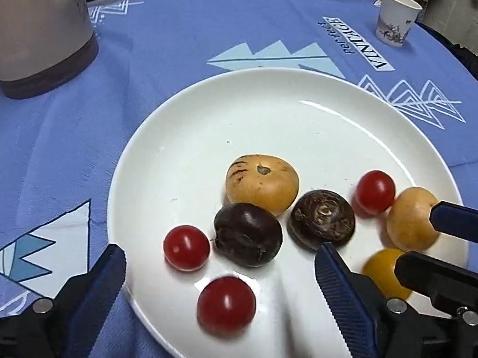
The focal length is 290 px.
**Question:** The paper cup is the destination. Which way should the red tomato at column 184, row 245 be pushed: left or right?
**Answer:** right

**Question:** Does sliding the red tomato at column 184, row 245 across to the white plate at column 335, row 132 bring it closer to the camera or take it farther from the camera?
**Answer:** farther

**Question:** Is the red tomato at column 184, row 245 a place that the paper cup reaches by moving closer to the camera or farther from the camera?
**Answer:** closer

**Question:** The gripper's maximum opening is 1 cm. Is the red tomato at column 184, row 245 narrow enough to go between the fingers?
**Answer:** no

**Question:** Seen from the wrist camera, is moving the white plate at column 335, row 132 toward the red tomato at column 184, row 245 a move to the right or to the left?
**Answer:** left

